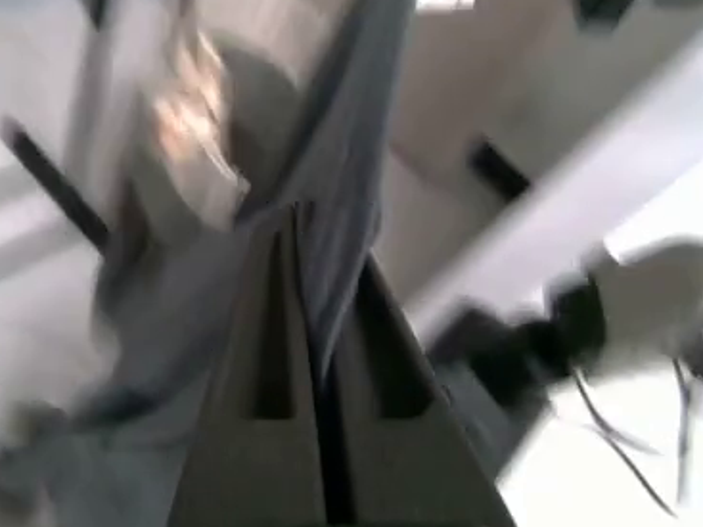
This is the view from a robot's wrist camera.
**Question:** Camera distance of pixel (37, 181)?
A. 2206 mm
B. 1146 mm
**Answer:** B.

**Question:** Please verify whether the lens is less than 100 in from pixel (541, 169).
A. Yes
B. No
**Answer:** A.

